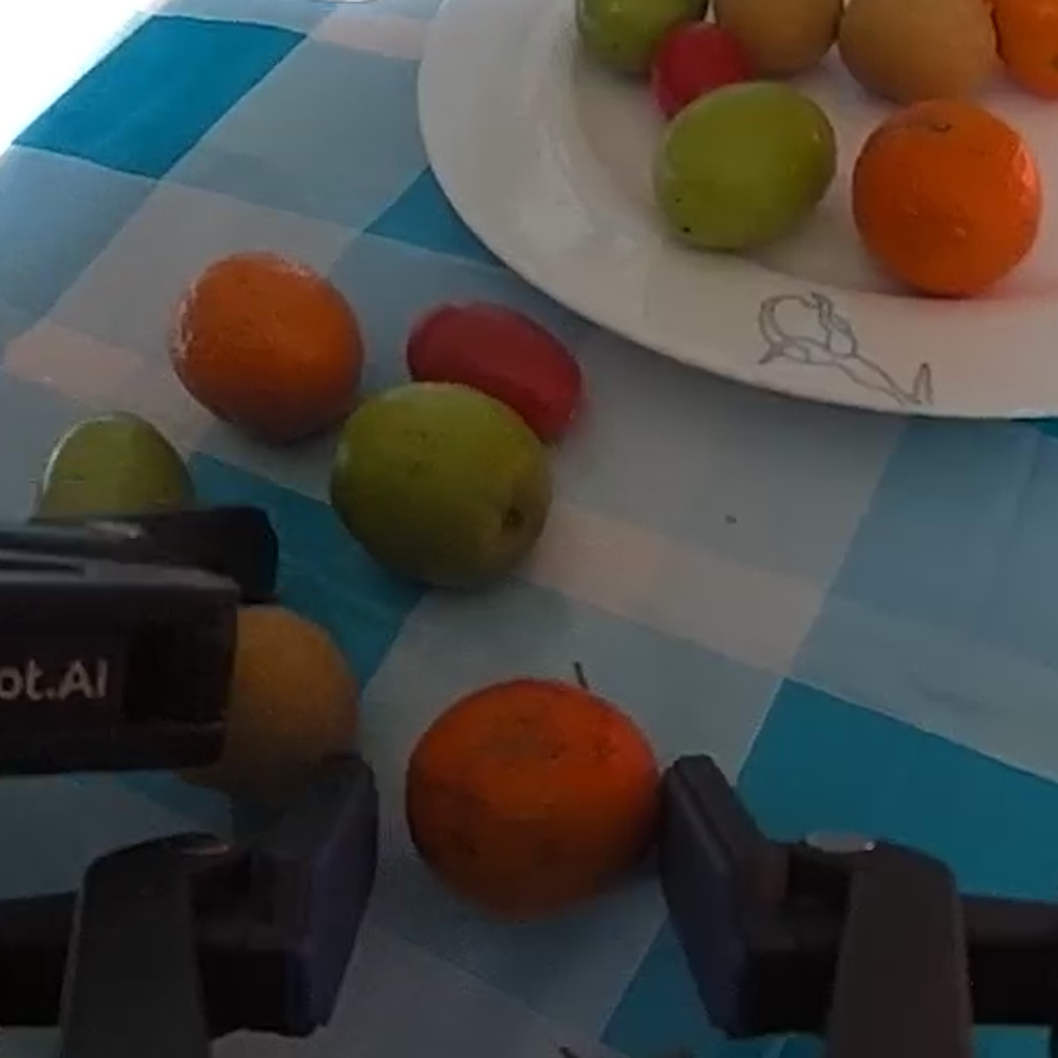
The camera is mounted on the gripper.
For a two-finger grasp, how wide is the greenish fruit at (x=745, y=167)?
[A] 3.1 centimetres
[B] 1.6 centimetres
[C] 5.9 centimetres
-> A
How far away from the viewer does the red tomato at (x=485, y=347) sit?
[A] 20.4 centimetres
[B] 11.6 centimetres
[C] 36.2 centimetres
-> A
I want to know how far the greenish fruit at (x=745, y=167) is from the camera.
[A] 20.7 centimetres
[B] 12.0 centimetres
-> A
